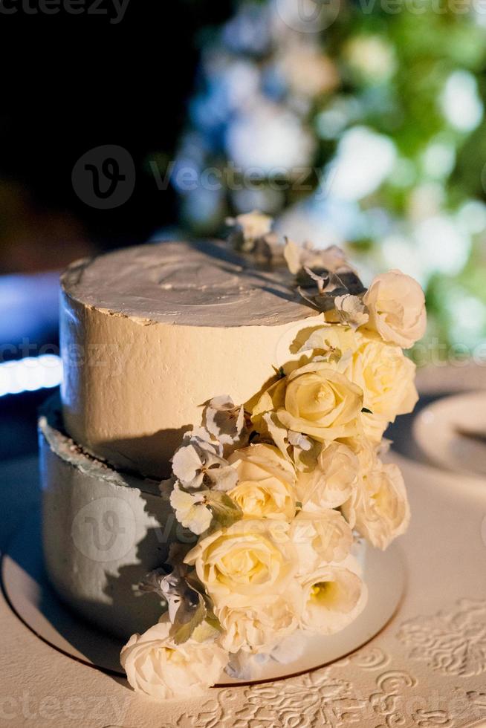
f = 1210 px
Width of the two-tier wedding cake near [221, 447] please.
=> roughly 8.5 inches
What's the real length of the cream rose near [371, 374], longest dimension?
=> roughly 2.7 inches
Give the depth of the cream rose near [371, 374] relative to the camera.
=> roughly 28.2 inches
